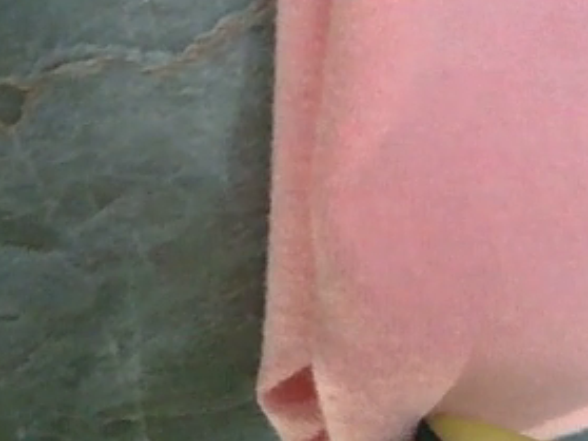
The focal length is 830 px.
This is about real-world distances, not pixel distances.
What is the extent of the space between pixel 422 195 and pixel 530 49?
2.2cm

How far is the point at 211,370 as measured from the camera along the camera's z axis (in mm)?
100

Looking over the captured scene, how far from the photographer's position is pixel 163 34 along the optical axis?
3.41 inches

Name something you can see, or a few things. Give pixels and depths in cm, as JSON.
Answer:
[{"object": "pink t-shirt", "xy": [344, 418], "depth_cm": 10.0}]

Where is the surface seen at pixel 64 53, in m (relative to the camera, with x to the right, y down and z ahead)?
(-0.024, -0.017, 0.083)

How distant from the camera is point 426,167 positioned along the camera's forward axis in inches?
3.98

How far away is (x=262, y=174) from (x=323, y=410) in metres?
0.03

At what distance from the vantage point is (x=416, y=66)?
0.10 meters

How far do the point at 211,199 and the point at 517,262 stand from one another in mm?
42

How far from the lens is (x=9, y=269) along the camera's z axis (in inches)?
3.40

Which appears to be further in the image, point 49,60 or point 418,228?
point 418,228

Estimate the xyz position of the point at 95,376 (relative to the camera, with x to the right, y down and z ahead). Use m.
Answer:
(-0.023, 0.018, 0.094)

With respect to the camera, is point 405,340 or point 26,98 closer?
point 26,98

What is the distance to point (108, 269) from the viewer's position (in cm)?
9.1

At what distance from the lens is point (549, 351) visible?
4.52 inches

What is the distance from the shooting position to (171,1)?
0.09m

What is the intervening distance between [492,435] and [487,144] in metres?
0.03

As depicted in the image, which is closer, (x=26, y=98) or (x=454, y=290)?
(x=26, y=98)
